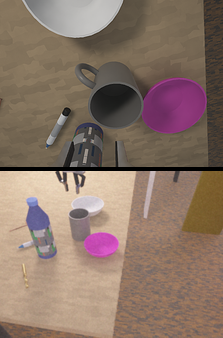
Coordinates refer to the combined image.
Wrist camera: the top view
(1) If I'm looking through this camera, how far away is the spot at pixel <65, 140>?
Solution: 34.8 cm or so.
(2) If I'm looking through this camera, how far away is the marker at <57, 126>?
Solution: 31.3 cm or so.
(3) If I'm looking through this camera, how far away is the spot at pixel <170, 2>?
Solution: 23.6 cm or so.
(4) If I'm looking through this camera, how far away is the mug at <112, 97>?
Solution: 29.0 cm or so.
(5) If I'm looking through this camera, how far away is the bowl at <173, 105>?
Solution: 30.9 cm or so.
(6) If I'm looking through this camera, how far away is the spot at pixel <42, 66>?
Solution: 27.5 cm or so.
